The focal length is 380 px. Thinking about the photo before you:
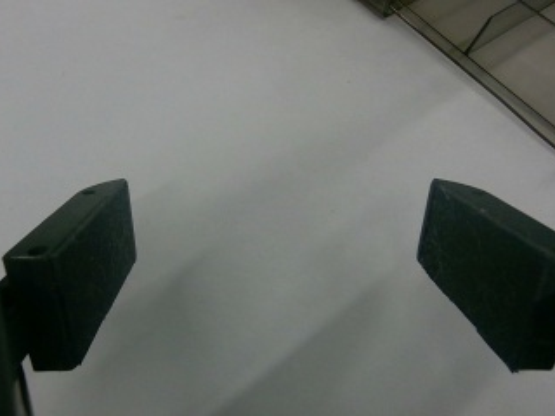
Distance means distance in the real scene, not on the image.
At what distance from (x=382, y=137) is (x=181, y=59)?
0.296ft

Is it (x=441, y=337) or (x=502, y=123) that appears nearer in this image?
(x=441, y=337)

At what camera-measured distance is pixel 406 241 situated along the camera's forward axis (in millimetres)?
128

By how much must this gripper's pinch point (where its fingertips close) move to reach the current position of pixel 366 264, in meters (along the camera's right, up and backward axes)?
(0.031, -0.023, -0.015)

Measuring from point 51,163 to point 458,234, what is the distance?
133mm

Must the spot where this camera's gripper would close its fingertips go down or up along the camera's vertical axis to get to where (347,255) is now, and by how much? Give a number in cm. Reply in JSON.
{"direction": "down", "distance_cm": 2.0}

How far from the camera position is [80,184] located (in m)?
0.129

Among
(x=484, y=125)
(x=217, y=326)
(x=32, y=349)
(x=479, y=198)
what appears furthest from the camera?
(x=484, y=125)

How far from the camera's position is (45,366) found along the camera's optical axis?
6.9cm

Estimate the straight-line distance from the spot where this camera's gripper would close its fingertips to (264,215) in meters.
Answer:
0.022

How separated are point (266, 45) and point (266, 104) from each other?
0.034 meters

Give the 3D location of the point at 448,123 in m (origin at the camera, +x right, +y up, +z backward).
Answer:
(0.067, 0.033, -0.152)

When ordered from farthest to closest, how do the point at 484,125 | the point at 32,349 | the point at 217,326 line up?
1. the point at 484,125
2. the point at 217,326
3. the point at 32,349

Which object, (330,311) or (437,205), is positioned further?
(330,311)

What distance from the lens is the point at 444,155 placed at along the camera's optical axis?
0.145 meters

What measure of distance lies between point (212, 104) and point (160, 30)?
0.167ft

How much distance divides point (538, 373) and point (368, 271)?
2.06 inches

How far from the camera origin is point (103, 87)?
0.491ft

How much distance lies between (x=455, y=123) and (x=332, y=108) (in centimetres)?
4.8

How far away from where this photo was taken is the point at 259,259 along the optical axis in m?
0.121

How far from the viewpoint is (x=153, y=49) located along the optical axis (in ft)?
0.529

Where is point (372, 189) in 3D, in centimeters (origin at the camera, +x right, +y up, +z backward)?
(3.3, 0.6, -13.6)

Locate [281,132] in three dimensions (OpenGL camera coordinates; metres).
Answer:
(0.001, 0.029, -0.145)

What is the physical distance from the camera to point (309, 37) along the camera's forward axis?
170 millimetres

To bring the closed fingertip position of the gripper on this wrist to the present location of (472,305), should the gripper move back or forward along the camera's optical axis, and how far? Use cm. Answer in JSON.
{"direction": "back", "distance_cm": 2.2}

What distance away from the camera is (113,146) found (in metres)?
0.137

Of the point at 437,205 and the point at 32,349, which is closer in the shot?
the point at 32,349
